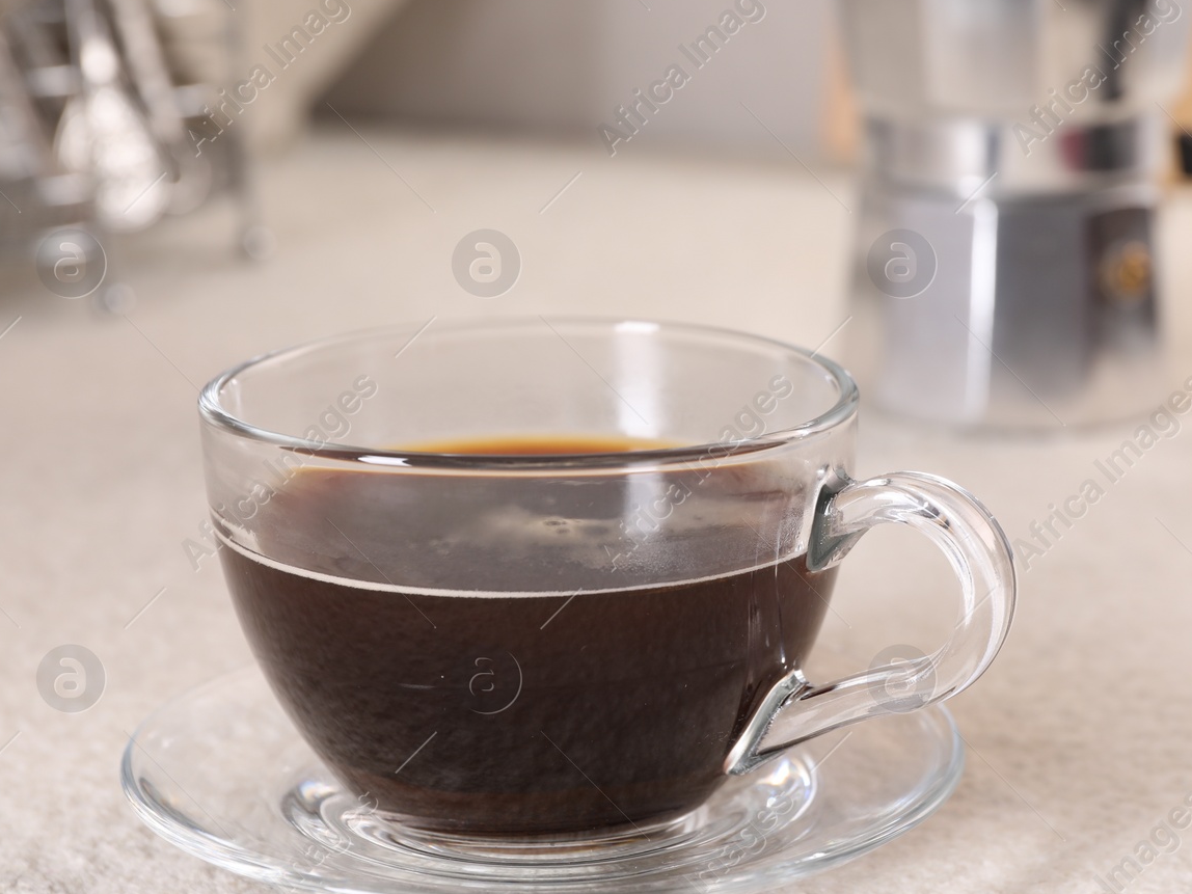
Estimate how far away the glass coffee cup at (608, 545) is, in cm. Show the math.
Endpoints: (239, 622), (1004, 535)
Real size ≈ 11.2 cm
Size in the image = √((1004 − 239)² + (622 − 535)²) = 770 px
Focal length ≈ 3770 px
Depth = focal length × real size / size in the image = 3770 × 11.2 / 770 = 54.8 cm
